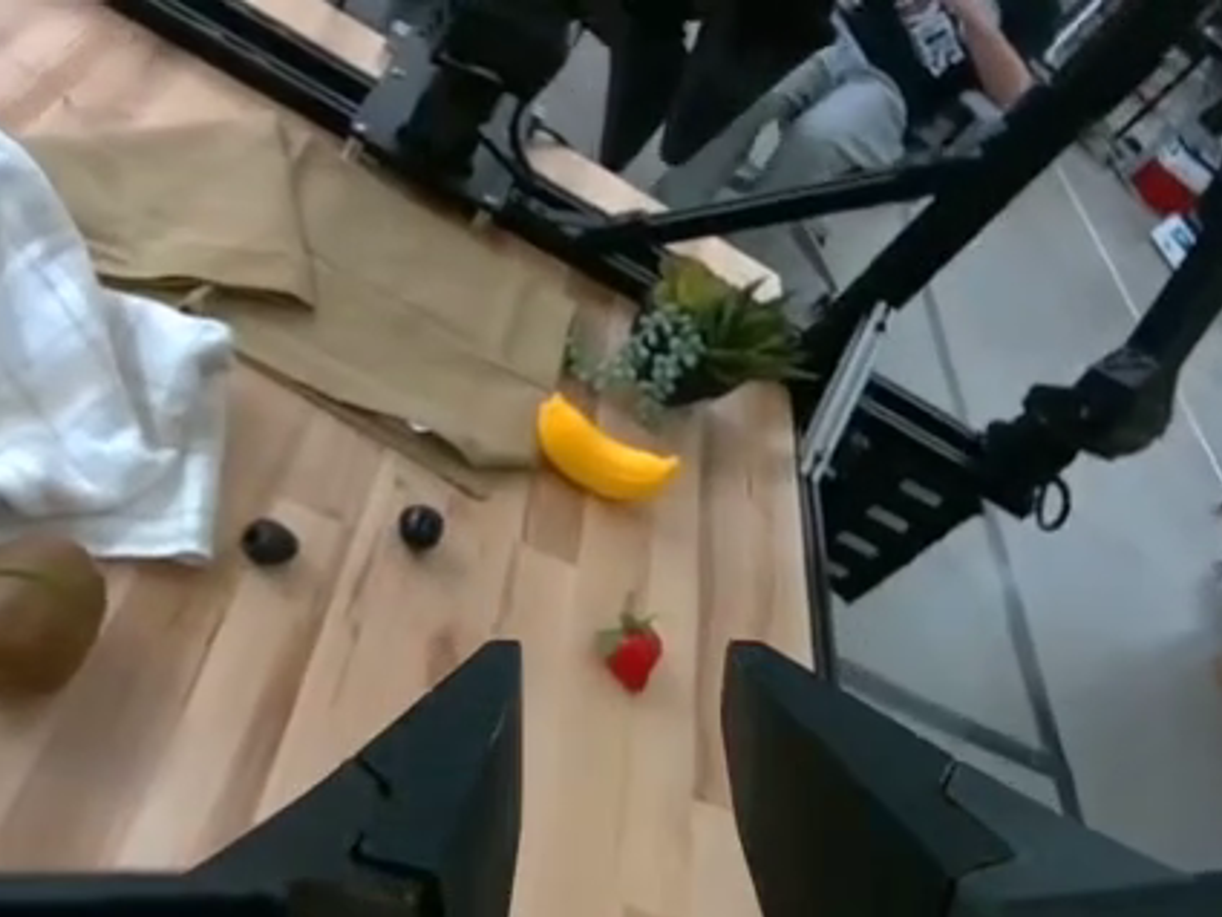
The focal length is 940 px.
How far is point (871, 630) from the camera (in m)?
2.39
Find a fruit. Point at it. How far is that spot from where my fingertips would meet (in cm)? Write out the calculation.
Where the fingertips would meet: at (640, 690), depth ≈ 11.0 cm
Fruit: at (609, 465), depth ≈ 60.8 cm
Forward = object depth - fingertip depth = 60.8 - 11.0 = 49.8 cm
Right of the fingertips ≈ 2.6 cm
Down from the fingertips ≈ -5.9 cm
Straight-line distance = √(forward² + right² + down²) = √(49.8² + 2.6² + (-5.9)²) = 50.2 cm
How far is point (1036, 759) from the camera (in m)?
2.43
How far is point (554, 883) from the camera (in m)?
0.45
